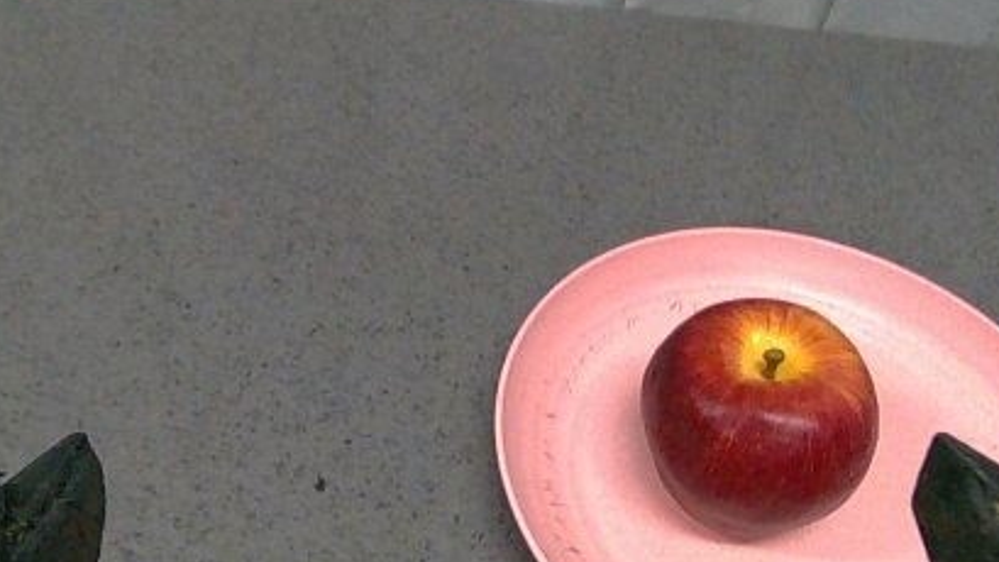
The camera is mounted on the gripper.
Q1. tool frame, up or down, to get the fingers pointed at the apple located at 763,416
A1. down

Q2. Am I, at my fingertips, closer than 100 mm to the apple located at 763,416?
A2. Nope

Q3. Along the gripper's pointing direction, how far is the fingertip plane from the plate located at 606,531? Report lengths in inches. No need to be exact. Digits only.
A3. 7

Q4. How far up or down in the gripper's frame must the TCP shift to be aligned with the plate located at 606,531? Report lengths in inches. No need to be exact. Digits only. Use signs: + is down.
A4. 7

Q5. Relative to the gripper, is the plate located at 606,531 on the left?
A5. Nope

